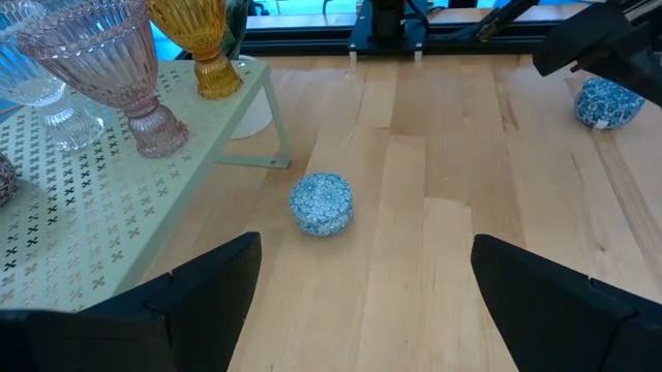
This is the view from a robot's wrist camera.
### Which object has the greater depth, the spot at (430, 190) or the spot at (577, 352)?
the spot at (430, 190)

### Which object has the greater depth, the spot at (341, 153) or the spot at (342, 347)?
the spot at (341, 153)

### Which object has the greater depth, the spot at (70, 70) or the spot at (249, 298)?
the spot at (70, 70)

### What is the Euclidean distance between the spot at (345, 243) and the spot at (70, 70)? No need to be exact.
25 centimetres

### Work out how far the spot at (345, 243) is from the camera's viewpoint. No need to be exact.
33 centimetres

### The spot at (249, 298) to the spot at (577, 352), how far? No need to be exact.
8 centimetres

